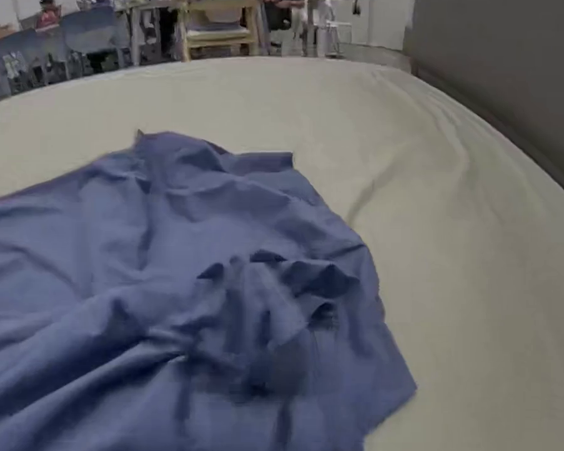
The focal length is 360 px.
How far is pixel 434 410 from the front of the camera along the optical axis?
18.8 cm

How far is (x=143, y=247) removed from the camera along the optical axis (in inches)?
10.73

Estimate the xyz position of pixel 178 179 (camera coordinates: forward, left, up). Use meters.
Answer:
(0.334, 0.097, 0.047)

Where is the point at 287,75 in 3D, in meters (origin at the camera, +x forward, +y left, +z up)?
(0.835, -0.025, 0.365)

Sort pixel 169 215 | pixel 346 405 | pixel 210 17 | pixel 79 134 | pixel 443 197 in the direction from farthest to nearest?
pixel 210 17
pixel 79 134
pixel 443 197
pixel 169 215
pixel 346 405

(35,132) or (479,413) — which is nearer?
(479,413)

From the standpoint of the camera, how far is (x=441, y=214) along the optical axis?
363mm

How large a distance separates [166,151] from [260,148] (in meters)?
0.143

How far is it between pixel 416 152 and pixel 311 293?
34.1cm

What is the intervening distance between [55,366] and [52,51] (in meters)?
3.693

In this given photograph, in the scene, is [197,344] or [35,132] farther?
[35,132]

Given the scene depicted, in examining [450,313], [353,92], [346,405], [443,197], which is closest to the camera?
[346,405]

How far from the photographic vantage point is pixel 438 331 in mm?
238

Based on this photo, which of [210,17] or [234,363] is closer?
[234,363]

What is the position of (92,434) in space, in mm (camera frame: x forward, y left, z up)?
(146, 100, -108)

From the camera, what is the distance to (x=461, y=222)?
35.7 cm

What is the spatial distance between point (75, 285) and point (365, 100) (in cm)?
62.3

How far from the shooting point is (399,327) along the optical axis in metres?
0.239

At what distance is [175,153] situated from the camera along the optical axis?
346 millimetres

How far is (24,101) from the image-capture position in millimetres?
862

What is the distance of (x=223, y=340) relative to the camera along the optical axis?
19.2 centimetres

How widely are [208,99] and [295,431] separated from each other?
0.611 metres

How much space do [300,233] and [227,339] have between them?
11.3cm
